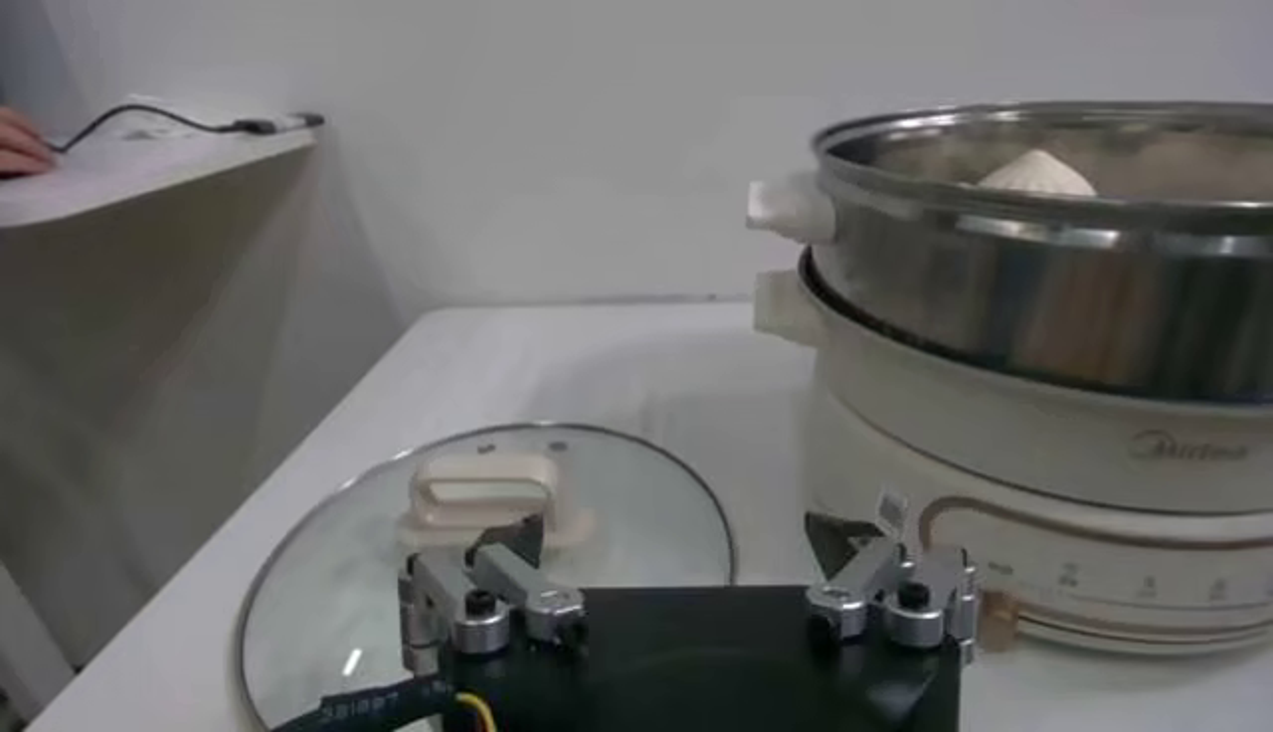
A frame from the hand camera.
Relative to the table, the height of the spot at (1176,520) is nine centimetres.
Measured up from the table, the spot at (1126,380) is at sixteen centimetres.
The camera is twenty-nine centimetres above the table.
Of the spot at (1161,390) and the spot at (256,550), the spot at (256,550) is lower.
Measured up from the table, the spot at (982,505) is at eight centimetres.
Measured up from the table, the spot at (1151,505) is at ten centimetres.
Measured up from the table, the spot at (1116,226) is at twenty-two centimetres.
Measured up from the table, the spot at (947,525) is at six centimetres.
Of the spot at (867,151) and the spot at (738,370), the spot at (867,151) is higher.
